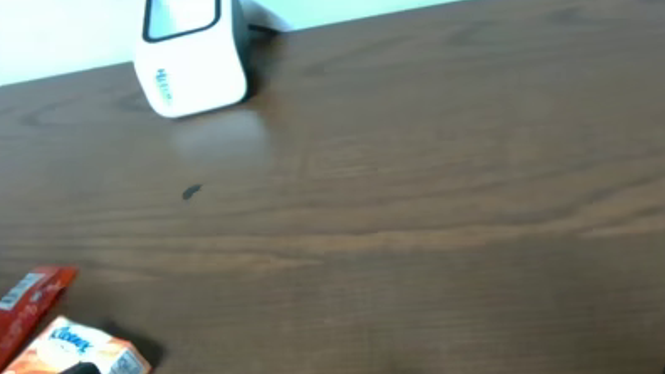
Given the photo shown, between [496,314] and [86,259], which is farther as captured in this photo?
[86,259]

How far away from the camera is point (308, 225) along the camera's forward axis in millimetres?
335

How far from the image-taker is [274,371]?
0.257 meters

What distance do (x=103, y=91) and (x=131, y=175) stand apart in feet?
0.643

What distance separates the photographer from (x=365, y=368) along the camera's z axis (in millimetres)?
245

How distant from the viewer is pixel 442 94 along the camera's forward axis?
1.357 ft

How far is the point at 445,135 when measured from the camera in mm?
370

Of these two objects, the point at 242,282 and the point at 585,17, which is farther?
the point at 585,17

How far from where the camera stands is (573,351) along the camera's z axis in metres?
0.223

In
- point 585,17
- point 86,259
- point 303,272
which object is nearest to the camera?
point 303,272

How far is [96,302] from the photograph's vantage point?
1.085 ft

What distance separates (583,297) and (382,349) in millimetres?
97

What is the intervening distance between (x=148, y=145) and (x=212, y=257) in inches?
6.98

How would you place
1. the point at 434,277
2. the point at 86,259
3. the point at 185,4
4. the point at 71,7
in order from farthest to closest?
the point at 71,7 → the point at 185,4 → the point at 86,259 → the point at 434,277

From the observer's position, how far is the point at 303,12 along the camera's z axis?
58.1 cm

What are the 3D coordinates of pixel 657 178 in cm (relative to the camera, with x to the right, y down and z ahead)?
(18.0, -0.5, 28.8)

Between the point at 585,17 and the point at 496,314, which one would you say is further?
the point at 585,17

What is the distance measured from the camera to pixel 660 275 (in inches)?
9.44

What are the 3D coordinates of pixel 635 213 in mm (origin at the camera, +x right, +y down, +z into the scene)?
(159, 14, 272)

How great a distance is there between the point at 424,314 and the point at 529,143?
146mm

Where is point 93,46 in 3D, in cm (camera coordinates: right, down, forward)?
(-26.9, -15.9, 64.2)

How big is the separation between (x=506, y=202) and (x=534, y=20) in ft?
0.786

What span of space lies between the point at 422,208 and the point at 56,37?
20.40 inches
